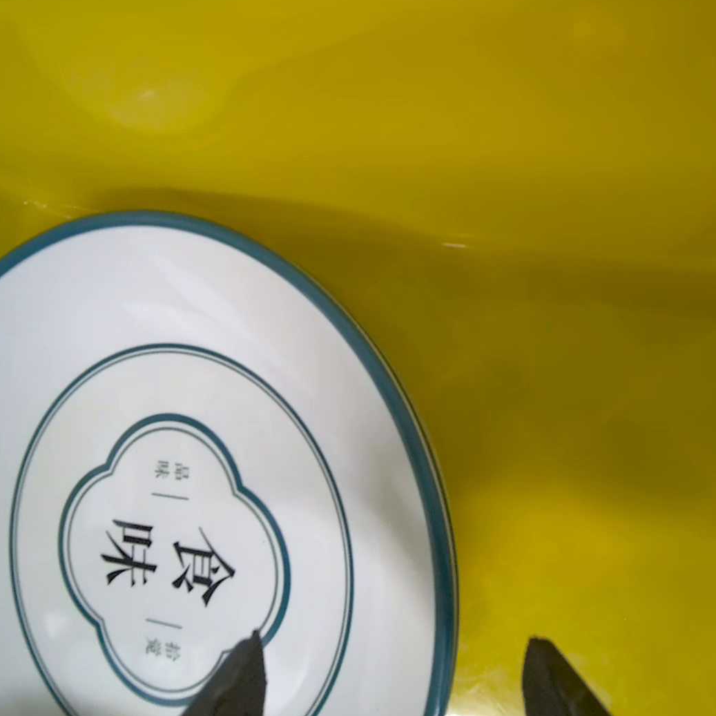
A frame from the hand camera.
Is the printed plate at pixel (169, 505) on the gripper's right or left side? left
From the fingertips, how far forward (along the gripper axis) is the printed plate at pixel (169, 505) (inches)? 2.5 in
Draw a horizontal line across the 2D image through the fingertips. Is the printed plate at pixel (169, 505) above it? yes
